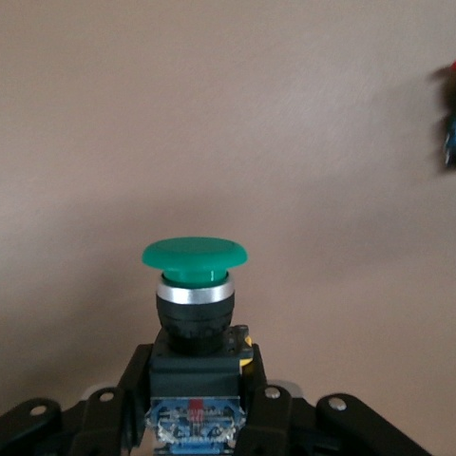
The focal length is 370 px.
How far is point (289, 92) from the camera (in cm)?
27.4
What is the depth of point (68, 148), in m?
0.27
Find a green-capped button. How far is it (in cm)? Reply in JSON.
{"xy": [191, 261], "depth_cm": 12.5}
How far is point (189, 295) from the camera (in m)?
0.13
